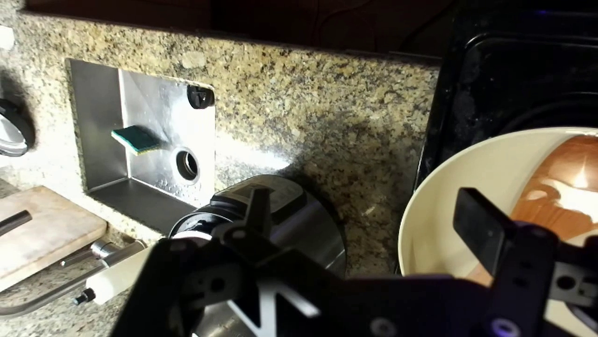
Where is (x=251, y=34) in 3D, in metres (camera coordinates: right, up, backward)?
(-0.230, 0.618, -1.570)

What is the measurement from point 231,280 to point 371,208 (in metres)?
0.446

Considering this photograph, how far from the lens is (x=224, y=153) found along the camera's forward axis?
67.2 cm

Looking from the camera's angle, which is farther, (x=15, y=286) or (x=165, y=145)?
(x=165, y=145)

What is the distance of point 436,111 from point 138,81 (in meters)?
0.889

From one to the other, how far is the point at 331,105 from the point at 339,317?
0.474m

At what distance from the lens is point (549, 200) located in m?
0.346

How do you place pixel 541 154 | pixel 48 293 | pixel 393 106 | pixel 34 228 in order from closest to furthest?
1. pixel 541 154
2. pixel 393 106
3. pixel 48 293
4. pixel 34 228

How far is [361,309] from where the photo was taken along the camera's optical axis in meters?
0.074

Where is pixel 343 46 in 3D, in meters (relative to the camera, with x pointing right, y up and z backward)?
(0.169, 0.493, -1.372)

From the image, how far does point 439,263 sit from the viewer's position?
0.426m

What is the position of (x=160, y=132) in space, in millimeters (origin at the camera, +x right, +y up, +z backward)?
(-412, 107, -1006)

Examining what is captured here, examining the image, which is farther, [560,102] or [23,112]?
[23,112]

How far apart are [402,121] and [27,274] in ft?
2.994

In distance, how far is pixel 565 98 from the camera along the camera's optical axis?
33.5cm

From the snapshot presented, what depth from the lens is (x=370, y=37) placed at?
131.2 cm

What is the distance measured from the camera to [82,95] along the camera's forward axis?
0.946m

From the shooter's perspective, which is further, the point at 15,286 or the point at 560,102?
the point at 15,286

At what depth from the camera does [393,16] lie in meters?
1.252

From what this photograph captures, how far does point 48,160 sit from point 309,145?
952mm

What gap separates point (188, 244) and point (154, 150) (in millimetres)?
1026

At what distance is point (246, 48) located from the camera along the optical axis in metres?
0.578

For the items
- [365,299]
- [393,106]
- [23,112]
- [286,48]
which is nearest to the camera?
[365,299]
